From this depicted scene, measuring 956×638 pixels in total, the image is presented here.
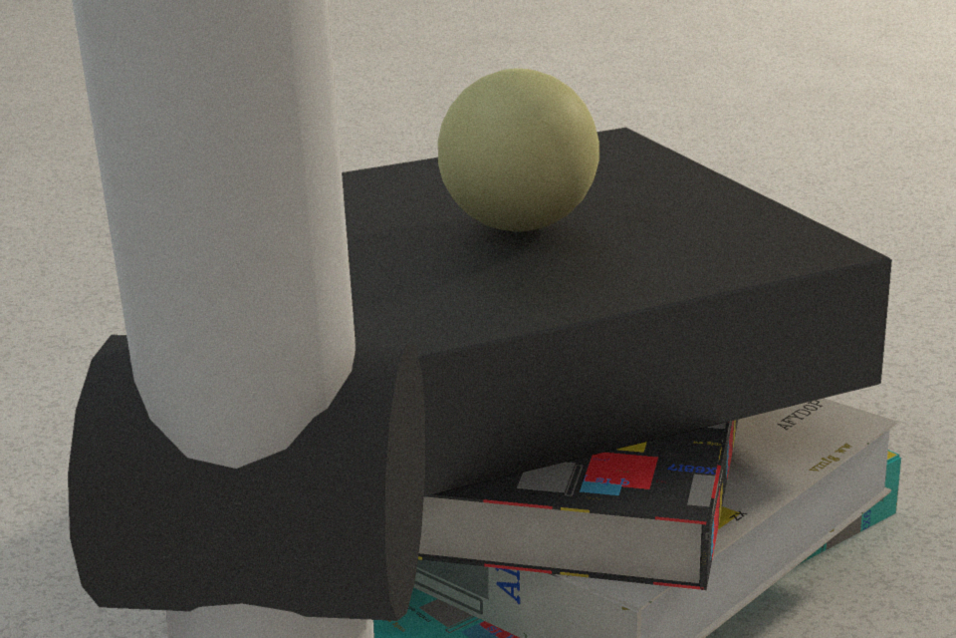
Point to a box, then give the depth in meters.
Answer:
[607, 309], 0.521 meters

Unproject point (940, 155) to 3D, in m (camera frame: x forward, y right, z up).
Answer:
(1.076, 0.301, 0.106)

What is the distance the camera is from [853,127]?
1.136 m

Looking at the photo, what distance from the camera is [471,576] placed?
53.9cm

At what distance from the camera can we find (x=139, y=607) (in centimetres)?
39.3

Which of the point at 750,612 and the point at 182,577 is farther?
the point at 750,612

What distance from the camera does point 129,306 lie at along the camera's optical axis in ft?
1.180

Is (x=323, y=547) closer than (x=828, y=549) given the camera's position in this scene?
Yes

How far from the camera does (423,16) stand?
1468 millimetres

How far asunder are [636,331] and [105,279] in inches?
17.80

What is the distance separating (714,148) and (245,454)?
2.538ft

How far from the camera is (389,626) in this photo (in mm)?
539

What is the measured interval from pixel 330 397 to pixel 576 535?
0.519 ft

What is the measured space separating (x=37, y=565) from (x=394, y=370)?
0.301 meters

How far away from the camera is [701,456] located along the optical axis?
53.1 cm

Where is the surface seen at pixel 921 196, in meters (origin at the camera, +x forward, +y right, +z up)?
(1.000, 0.268, 0.074)

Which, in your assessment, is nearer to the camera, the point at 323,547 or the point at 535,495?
the point at 323,547

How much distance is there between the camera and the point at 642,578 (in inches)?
19.96
